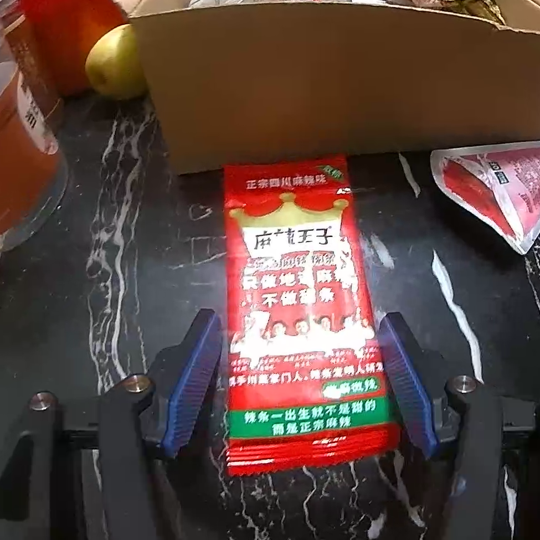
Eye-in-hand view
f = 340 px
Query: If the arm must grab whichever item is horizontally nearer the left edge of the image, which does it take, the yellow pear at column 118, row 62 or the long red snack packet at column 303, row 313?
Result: the yellow pear
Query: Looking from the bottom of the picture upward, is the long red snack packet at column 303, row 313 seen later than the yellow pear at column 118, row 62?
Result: no
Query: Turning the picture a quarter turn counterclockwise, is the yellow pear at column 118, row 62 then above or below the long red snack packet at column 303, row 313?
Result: below
